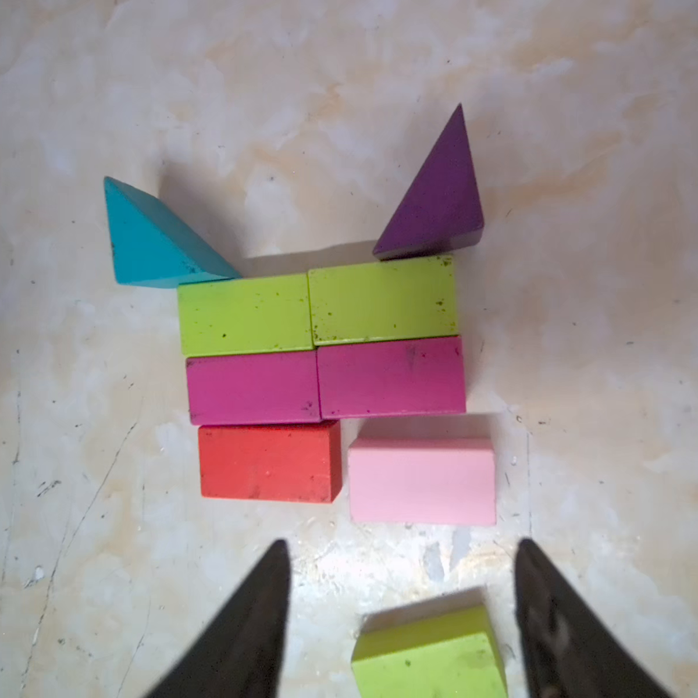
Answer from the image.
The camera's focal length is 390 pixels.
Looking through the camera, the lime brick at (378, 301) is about 15.8 cm away.
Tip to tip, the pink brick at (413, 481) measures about 5.9 cm.
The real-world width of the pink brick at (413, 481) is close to 3.2 cm.
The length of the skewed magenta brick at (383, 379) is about 6.0 cm.
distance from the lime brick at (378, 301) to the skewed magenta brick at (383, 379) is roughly 3.0 cm
